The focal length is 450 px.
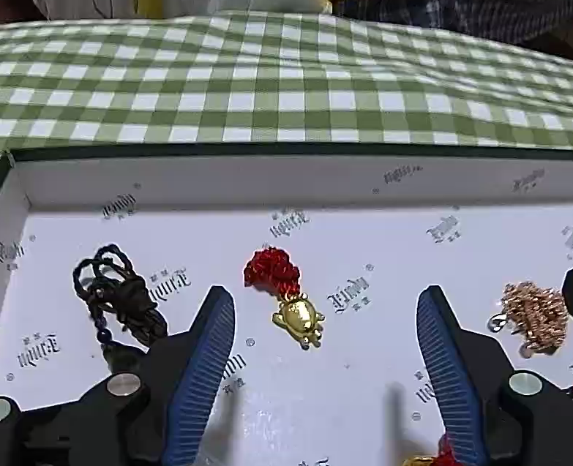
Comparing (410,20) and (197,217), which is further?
(410,20)

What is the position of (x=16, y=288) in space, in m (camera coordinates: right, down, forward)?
(-0.115, 0.026, 0.167)

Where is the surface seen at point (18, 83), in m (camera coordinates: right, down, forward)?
(-0.181, -0.093, 0.250)

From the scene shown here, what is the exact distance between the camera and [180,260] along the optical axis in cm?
18.3

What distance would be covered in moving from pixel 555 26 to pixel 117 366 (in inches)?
46.64

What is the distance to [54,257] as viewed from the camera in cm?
17.8

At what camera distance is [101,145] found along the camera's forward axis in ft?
0.577

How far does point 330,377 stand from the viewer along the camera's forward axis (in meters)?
0.157

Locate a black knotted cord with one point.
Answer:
(118, 300)

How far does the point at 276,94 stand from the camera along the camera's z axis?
25.4 centimetres

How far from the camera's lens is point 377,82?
0.851ft

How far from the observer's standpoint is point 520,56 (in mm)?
377

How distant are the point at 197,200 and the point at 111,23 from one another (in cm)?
21.1

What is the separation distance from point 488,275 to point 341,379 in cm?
8.4

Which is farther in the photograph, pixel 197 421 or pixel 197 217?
pixel 197 217

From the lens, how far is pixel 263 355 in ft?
0.530

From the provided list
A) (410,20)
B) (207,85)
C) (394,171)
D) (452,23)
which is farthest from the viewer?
(452,23)

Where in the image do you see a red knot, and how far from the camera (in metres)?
(271,270), 0.173 metres

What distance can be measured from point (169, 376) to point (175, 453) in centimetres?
1.8

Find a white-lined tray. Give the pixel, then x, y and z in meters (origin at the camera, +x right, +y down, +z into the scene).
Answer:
(327, 153), at (0.017, -0.033, 0.187)
